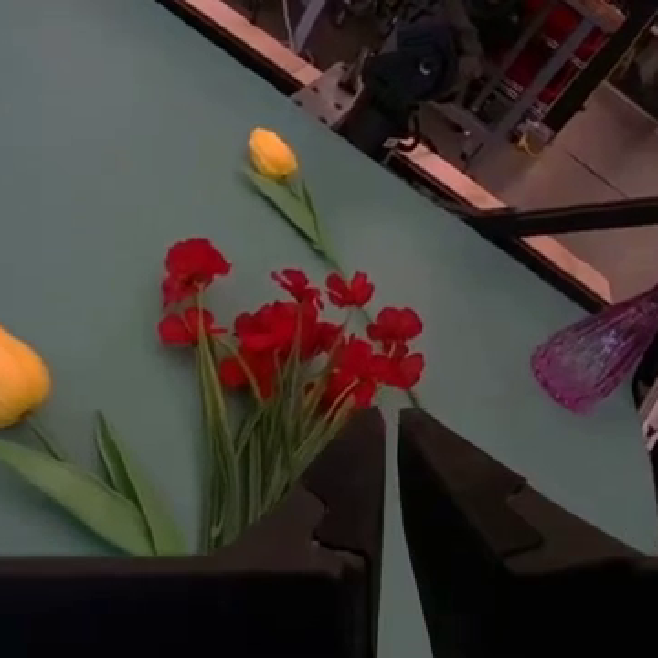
From the camera's viewpoint, would 'go right of the purple vase' be a good hint for finding the long green leaf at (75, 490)?
Answer: no
With y measured downward from the top of the image, whose center has the lower y number, the long green leaf or the purple vase?
Answer: the purple vase
Approaching the purple vase to sweep it apart from the long green leaf: come at it from the left or right, in camera terms?
Answer: left
